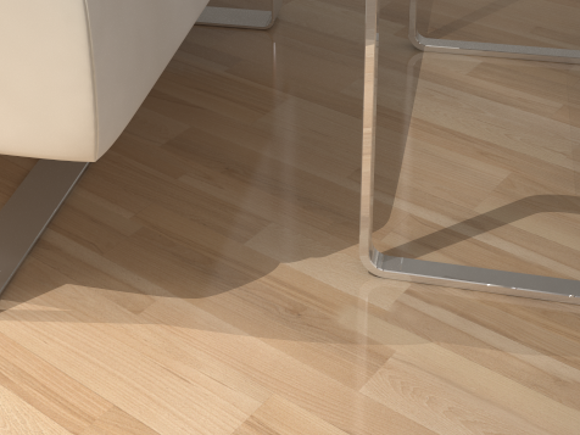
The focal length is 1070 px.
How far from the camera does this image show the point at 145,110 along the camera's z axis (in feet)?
4.56

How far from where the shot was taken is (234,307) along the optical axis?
3.52 feet

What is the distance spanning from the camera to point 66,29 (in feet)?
2.81

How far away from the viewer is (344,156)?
4.27ft

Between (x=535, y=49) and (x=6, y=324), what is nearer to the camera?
(x=6, y=324)

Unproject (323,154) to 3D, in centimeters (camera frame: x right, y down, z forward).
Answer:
(4, -8, 131)

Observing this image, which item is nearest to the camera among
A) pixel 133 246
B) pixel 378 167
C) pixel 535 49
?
pixel 133 246

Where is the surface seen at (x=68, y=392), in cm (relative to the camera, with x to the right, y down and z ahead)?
(-20, 15, 98)

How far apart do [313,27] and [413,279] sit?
610 mm

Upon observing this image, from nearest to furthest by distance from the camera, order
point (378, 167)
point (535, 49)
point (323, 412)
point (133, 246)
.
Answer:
point (323, 412) → point (133, 246) → point (378, 167) → point (535, 49)

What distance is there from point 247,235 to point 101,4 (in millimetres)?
372

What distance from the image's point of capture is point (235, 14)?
163 cm

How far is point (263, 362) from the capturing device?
101cm

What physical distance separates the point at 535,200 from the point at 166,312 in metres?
0.44

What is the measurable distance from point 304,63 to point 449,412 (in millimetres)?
663

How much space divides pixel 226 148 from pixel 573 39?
58 centimetres

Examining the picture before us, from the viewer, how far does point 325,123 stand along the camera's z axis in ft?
4.48

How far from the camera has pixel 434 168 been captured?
1280 millimetres

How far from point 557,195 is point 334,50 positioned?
0.44 metres

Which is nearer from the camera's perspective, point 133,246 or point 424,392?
point 424,392

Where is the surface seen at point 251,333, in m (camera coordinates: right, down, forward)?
(-0.04, 0.11, 1.04)

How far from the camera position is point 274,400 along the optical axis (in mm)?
974

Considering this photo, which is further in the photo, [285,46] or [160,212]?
[285,46]
